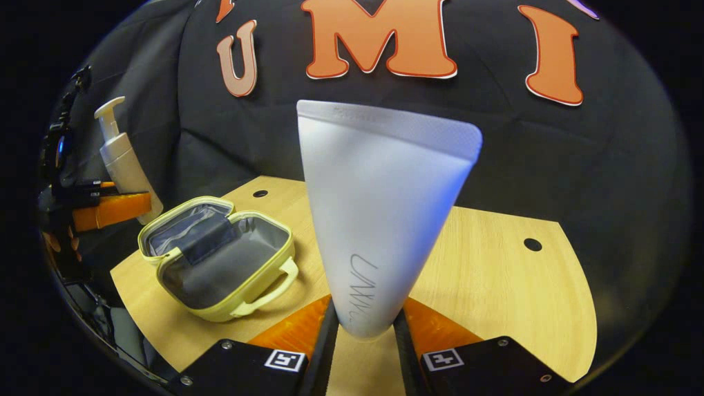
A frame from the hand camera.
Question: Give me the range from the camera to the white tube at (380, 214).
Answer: 6.0 centimeters.

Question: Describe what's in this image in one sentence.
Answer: A gripper with orange fingers holds a white tube over a light wood table with an open yellow case, while a white pump bottle is at the left and big orange letters hang on a black backdrop.

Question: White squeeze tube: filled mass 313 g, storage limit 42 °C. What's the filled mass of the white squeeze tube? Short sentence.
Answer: The white squeeze tube's filled mass is 313 g.

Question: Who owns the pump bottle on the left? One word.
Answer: Unknown

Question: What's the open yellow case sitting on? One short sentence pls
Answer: The open yellow case is sitting on a light wood tabletop.

